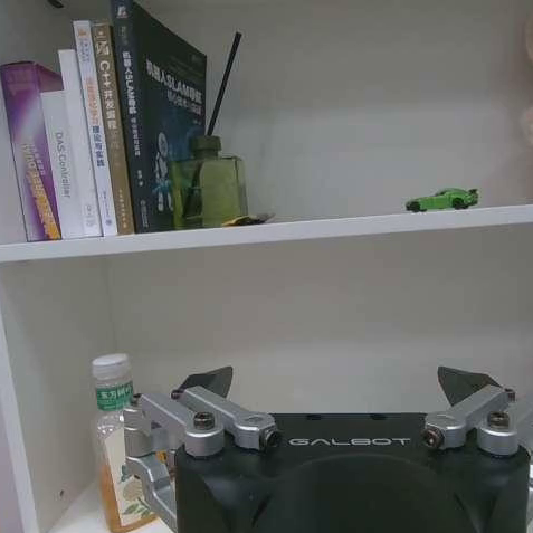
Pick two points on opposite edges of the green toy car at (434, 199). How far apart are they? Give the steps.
Real size ≈ 8.1 cm
Edge pixels: (406, 201), (479, 197)
Size in pixels = √((479 − 406)² + (201 − 197)²) = 73 px
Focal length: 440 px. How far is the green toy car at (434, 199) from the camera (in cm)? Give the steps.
Depth = focal length × real size ÷ size in pixels = 440 × 8.1 ÷ 73 = 48.8 cm
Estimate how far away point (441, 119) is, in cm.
66.6
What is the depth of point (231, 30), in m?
0.65
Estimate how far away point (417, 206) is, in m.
0.51
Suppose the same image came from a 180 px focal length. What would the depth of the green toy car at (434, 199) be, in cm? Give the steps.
Depth = focal length × real size ÷ size in pixels = 180 × 8.1 ÷ 73 = 20.0 cm
